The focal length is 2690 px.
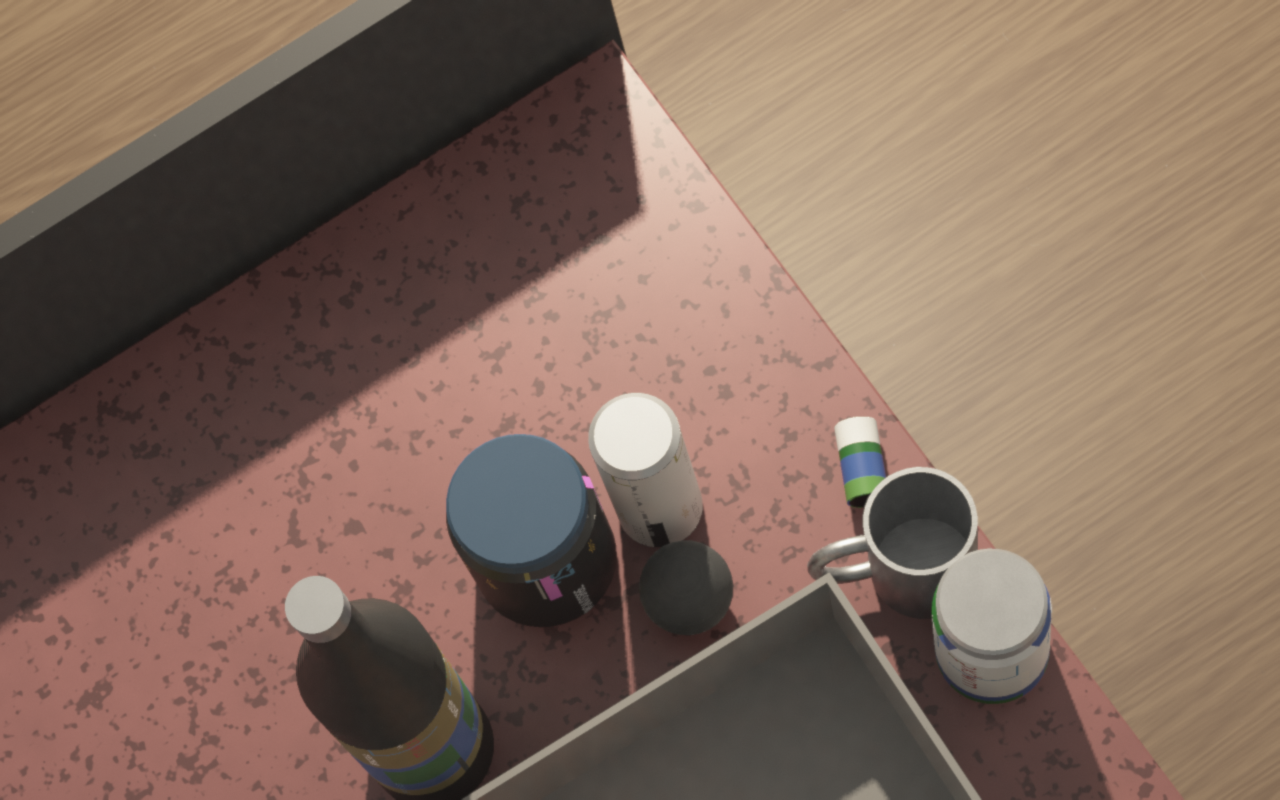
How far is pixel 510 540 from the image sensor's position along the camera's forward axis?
154.0 centimetres

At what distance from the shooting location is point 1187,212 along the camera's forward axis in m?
2.456

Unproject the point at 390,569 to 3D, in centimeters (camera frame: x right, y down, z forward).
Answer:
(-15.5, 10.5, 166.8)

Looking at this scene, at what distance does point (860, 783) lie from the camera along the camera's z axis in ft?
5.185

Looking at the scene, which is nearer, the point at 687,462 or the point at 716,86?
the point at 687,462

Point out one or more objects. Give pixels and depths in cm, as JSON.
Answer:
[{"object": "ball", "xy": [686, 587], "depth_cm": 158.2}, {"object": "jar", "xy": [531, 530], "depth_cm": 154.1}]

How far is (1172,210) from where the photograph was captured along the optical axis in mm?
2459

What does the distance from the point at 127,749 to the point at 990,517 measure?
96.5cm

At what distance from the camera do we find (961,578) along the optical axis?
151.0 centimetres

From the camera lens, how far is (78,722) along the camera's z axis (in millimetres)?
1658

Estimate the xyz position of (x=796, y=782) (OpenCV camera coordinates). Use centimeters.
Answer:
(9.2, 22.5, 158.5)

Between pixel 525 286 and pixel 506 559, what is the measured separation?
251 mm

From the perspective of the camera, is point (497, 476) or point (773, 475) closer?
point (497, 476)

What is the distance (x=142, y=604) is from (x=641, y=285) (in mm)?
373

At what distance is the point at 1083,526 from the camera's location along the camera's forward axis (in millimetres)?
2362

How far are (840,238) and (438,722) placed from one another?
109.9 centimetres

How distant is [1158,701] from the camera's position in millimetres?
2299
